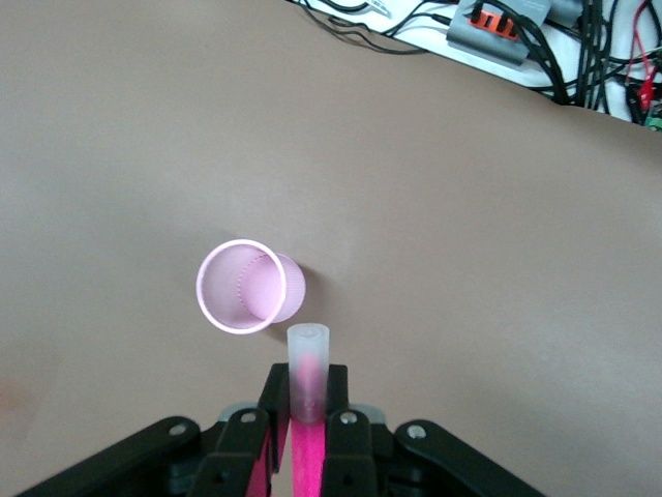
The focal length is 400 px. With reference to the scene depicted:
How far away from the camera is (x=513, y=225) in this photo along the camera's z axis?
441 millimetres

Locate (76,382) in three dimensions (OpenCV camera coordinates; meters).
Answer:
(-0.327, 0.164, 0.503)

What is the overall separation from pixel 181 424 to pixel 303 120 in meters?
0.431

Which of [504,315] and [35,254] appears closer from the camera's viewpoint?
[504,315]

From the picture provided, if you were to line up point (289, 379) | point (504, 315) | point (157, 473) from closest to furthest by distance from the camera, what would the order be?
point (157, 473) < point (289, 379) < point (504, 315)

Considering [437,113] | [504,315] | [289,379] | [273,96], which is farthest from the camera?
[273,96]

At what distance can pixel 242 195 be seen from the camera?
1.612 ft

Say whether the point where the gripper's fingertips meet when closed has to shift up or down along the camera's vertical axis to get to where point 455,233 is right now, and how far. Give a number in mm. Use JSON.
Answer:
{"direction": "up", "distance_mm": 84}

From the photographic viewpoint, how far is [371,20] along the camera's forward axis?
492 millimetres

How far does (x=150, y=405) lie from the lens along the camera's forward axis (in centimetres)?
48.5

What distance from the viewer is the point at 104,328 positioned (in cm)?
50.4

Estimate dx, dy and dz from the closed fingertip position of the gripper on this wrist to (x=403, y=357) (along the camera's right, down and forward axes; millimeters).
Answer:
(88, 54, 281)

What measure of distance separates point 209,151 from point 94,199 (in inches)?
6.63

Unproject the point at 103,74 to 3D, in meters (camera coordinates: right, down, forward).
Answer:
(-0.311, -0.242, 0.537)

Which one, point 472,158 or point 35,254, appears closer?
point 472,158

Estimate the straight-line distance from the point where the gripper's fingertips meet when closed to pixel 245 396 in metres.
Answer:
0.335

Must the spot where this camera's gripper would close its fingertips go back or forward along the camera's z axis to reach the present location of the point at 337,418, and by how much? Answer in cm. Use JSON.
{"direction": "back", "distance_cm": 4.6}

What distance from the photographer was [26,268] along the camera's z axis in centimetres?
52.8

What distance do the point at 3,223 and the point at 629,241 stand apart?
0.772 meters

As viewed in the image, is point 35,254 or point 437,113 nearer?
point 437,113

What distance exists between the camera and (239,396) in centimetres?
47.0

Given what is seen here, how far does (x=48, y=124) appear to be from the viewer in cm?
54.3

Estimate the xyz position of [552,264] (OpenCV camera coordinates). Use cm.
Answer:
(23.6, 1.3, 43.1)

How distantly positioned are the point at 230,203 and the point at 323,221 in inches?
4.69

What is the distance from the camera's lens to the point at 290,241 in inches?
18.77

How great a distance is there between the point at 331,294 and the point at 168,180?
255 millimetres

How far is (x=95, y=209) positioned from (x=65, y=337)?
168mm
